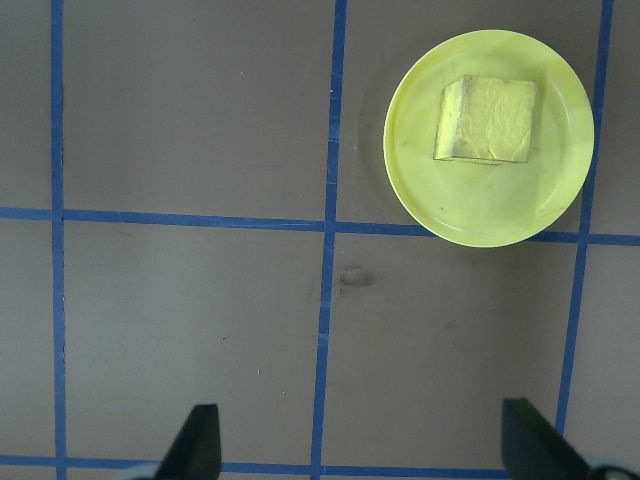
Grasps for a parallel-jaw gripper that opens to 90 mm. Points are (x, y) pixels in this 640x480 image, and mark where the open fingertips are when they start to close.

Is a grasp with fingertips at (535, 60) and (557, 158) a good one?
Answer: No

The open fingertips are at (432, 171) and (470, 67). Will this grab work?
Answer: Yes

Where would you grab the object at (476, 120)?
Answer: [[472, 73], [489, 172]]

